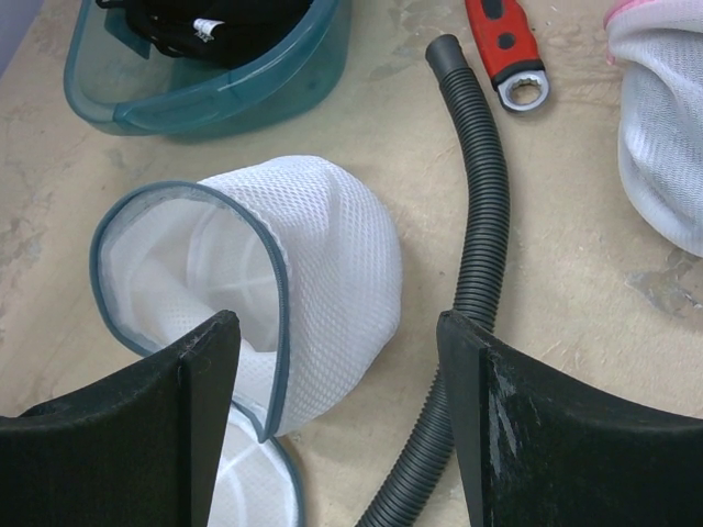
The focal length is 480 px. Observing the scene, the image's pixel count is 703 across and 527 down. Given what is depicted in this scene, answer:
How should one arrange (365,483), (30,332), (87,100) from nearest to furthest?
(365,483) → (87,100) → (30,332)

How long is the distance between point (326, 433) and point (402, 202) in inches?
6.29

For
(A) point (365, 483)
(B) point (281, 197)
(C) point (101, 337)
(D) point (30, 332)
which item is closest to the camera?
(B) point (281, 197)

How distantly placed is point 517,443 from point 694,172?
0.583 feet

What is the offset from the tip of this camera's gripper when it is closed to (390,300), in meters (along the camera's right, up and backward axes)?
(0.025, -0.002, -0.105)

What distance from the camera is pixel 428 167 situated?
330 millimetres

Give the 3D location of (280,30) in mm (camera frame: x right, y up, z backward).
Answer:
(-57, 187, -383)

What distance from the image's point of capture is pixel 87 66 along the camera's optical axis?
395 millimetres

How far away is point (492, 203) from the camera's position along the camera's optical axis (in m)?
0.282

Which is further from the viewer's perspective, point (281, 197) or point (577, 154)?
point (577, 154)

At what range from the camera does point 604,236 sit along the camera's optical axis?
0.274 meters

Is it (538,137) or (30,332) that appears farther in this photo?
(30,332)

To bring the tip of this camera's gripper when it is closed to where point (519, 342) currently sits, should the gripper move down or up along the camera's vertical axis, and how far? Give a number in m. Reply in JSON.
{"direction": "down", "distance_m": 0.027}

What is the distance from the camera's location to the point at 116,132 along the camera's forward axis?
0.360m

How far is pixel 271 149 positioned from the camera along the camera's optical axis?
0.389m

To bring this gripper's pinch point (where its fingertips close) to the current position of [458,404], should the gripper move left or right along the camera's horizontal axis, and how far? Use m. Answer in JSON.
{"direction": "right", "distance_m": 0.032}

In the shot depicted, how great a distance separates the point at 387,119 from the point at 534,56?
0.106 meters

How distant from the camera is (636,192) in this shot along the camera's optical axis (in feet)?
0.769

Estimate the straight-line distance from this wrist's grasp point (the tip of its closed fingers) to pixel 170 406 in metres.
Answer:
0.067

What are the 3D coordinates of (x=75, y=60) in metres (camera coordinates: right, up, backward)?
(-0.229, 0.168, -0.389)

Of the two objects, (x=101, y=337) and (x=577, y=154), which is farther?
(x=101, y=337)

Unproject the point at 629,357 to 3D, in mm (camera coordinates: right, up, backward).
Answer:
(146, -49, -250)

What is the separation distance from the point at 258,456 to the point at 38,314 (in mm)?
279

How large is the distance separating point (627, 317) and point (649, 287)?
0.020 metres

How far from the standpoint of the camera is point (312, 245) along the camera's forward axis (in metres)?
0.223

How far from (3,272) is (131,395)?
50.3 centimetres

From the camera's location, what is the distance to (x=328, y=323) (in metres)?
0.223
